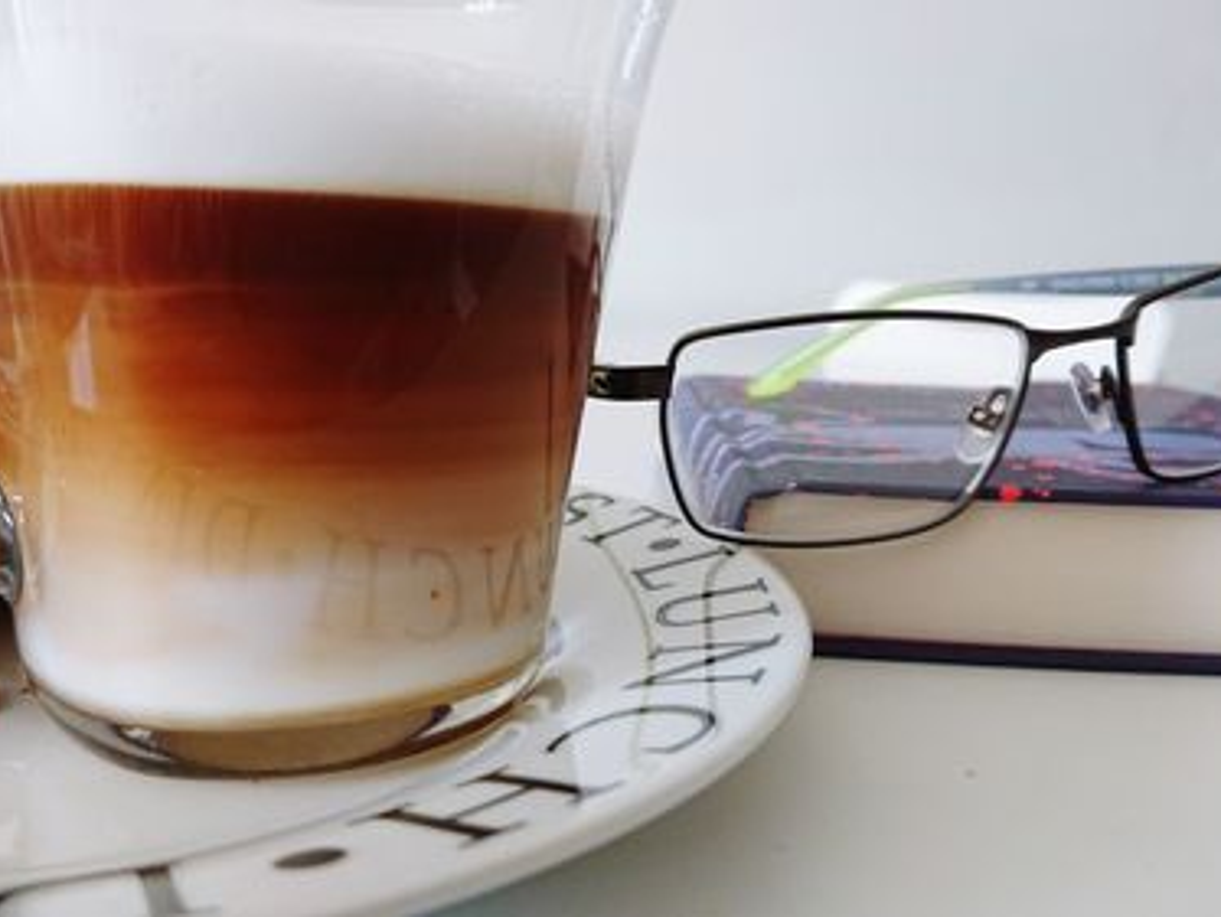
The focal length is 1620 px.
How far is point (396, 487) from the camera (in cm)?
15.4
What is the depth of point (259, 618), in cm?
15.3
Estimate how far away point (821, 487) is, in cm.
20.9
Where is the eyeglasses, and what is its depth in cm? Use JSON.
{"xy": [964, 393], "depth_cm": 26.1}
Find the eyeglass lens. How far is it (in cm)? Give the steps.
Position in the image: (840, 425)
Endpoints: (670, 455), (1020, 393)
Apparent size = sqrt((1020 - 670)**2 + (455 - 393)**2) = 355 px
True size ~ 5.5 cm
Distance from the camera = focal length * true size / apparent size = 1620 * 5.5 / 355 = 25.1 cm
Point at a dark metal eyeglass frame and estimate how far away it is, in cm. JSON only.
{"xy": [1039, 344], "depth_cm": 24.6}
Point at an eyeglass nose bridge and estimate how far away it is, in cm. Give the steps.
Position in the image: (1082, 334)
Endpoints: (1030, 344), (1134, 327)
Apparent size = sqrt((1134 - 1030)**2 + (344 - 327)**2) = 105 px
True size ~ 1.6 cm
Distance from the camera = focal length * true size / apparent size = 1620 * 1.6 / 105 = 24.7 cm
